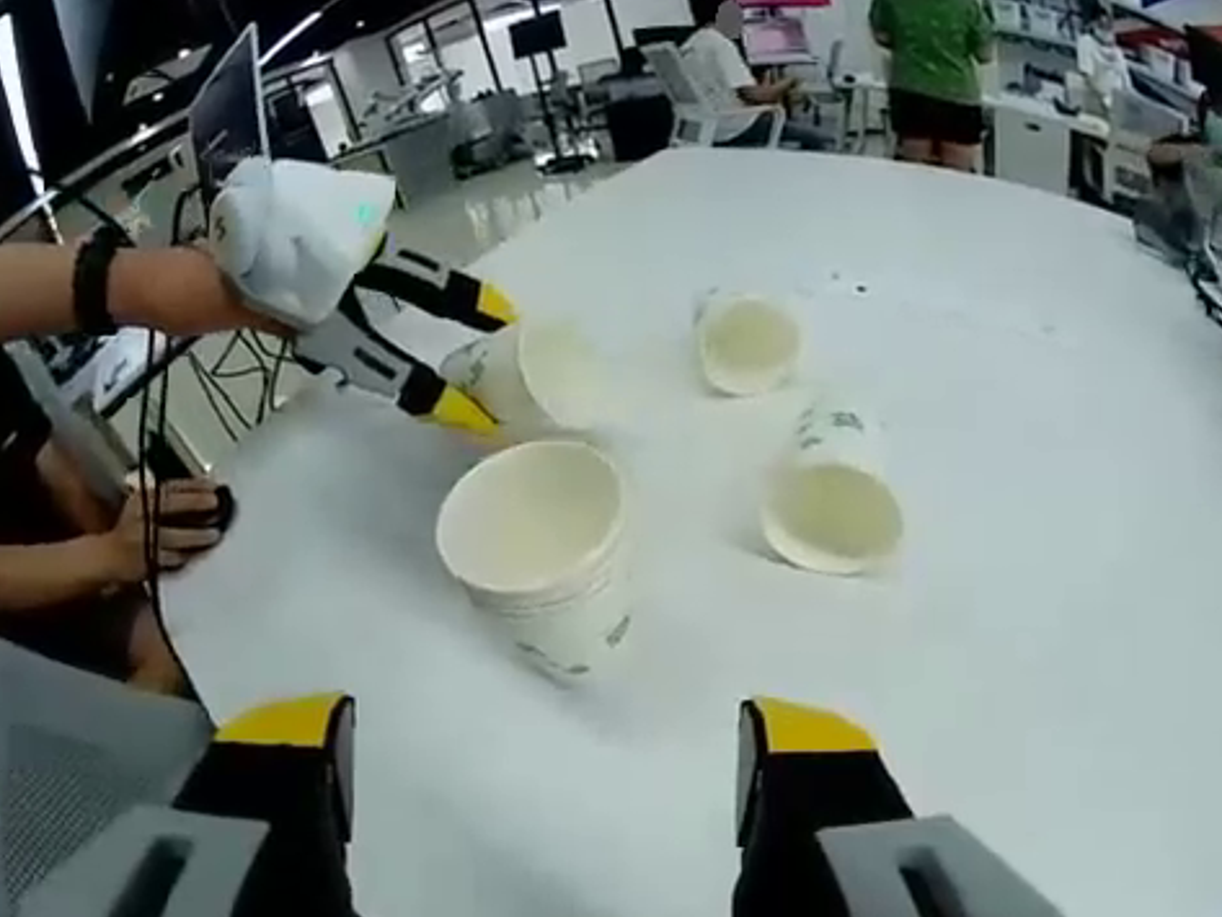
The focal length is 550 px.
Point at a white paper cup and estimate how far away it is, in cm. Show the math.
Pixel: (530, 525)
Edge pixels: (449, 566), (622, 558)
Size in pixels = √((622 − 449)² + (566 − 558)²) = 173 px
True size ≈ 6.3 cm
Depth = focal length × true size ÷ size in pixels = 550 × 6.3 ÷ 173 = 20.0 cm
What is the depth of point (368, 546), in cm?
36.0
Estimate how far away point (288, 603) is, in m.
0.34
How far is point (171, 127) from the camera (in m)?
4.12
